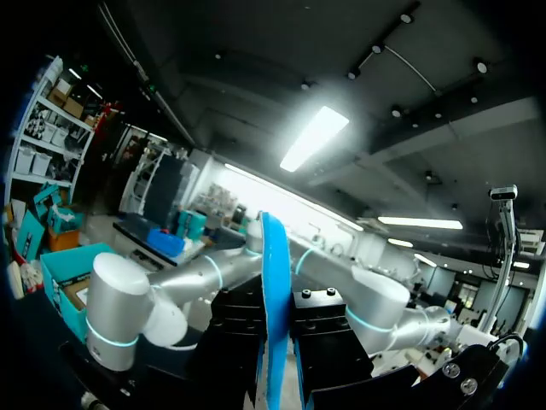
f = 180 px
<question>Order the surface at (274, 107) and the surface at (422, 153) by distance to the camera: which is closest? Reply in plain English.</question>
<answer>It's the surface at (422, 153).</answer>
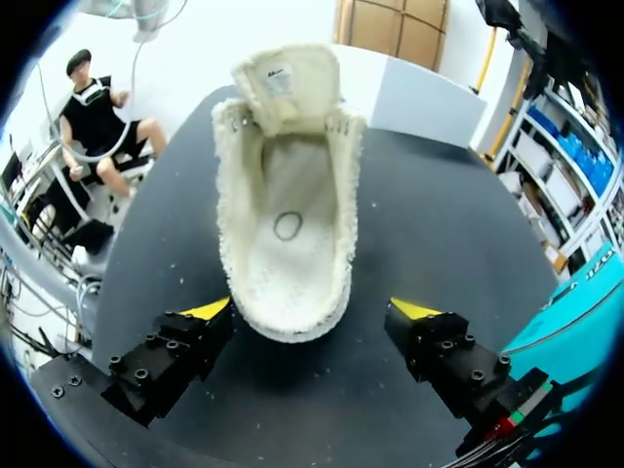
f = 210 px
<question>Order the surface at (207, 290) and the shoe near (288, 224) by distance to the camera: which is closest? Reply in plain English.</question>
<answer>It's the surface at (207, 290).</answer>
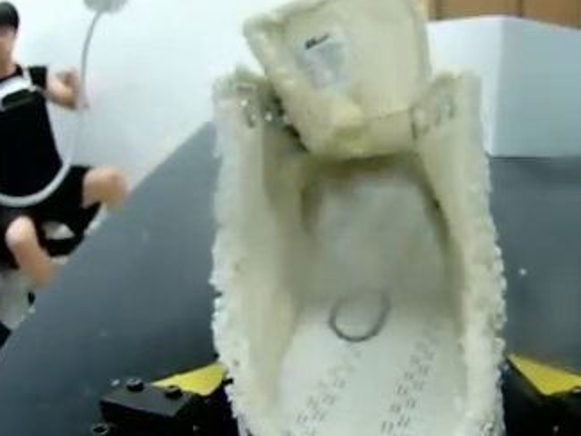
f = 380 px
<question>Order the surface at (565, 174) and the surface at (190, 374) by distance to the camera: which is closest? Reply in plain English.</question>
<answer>It's the surface at (190, 374).</answer>
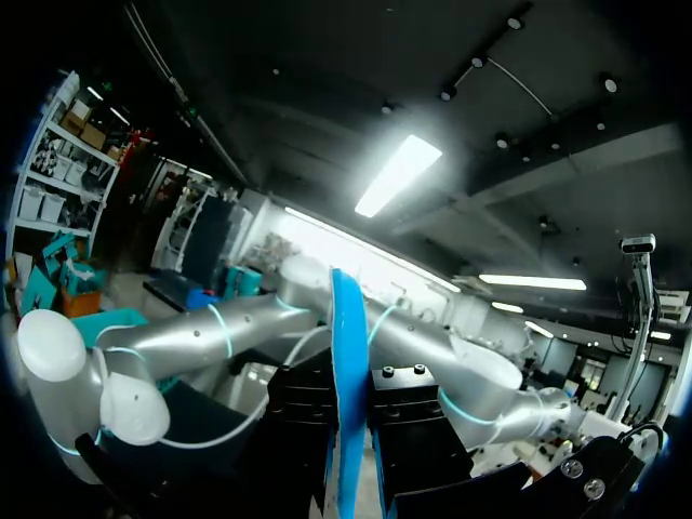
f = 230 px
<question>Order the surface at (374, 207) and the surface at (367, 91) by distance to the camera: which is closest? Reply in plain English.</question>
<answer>It's the surface at (367, 91).</answer>
